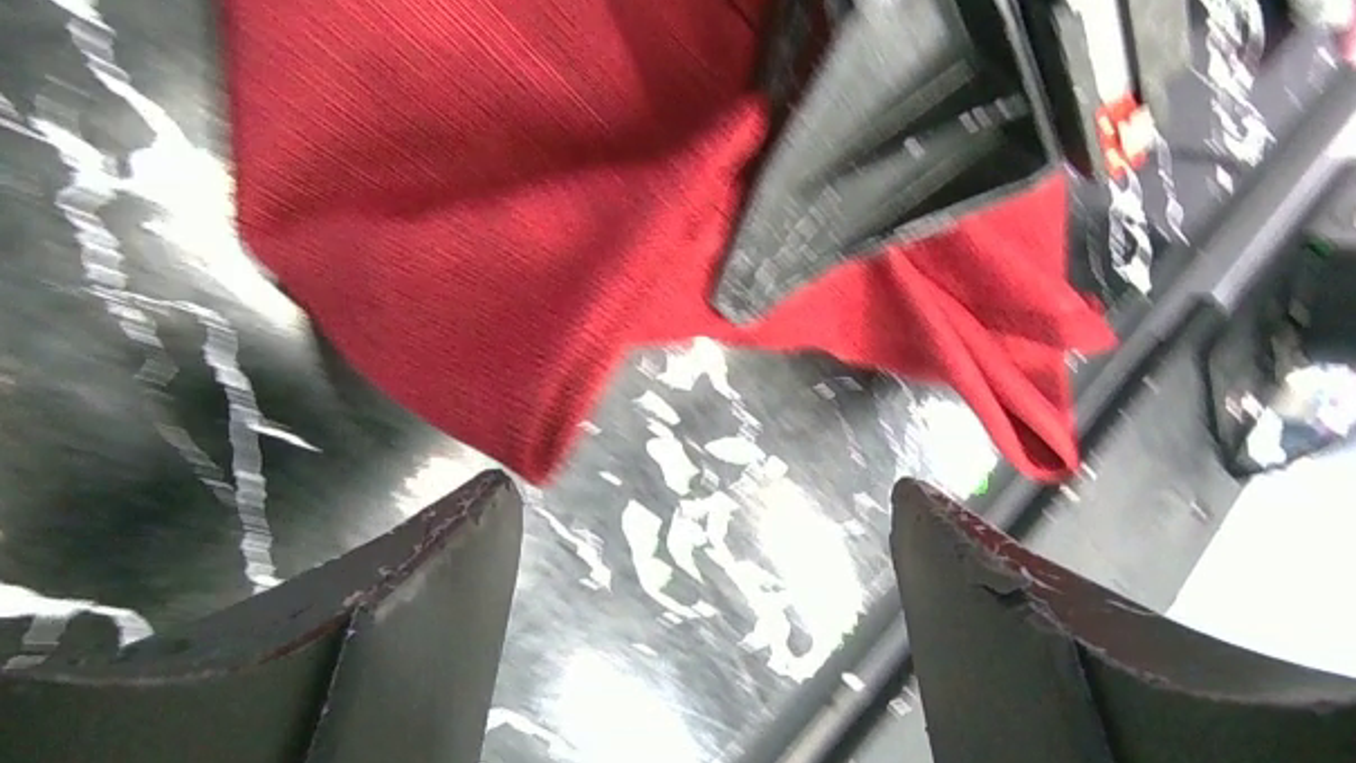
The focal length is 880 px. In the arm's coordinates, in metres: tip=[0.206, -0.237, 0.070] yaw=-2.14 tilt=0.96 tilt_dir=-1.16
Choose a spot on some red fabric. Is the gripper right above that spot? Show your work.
Red fabric: at (497, 34)
Where the gripper would land: (541, 438)
Offset right in the picture ≈ -0.017 m
Offset up in the picture ≈ 0.082 m
Picture right, in the arm's axes = (cos(yaw), sin(yaw)) = (cos(-2.14), sin(-2.14)) = (-0.539, -0.842)
Picture up, in the arm's axes = (-sin(yaw), cos(yaw)) = (0.842, -0.539)
Move = offset right · picture right + offset up · picture up = -0.017 · (-0.539, -0.842) + 0.082 · (0.842, -0.539) = (0.078, -0.030) m
Goal = tip + move = (0.206, -0.237) + (0.078, -0.030) = (0.284, -0.267) m
Distance to move = √(0.078² + (-0.030)²) = 0.084 m
Lined up (within 0.02 m)? 0.084 ≥ 0.02, so no
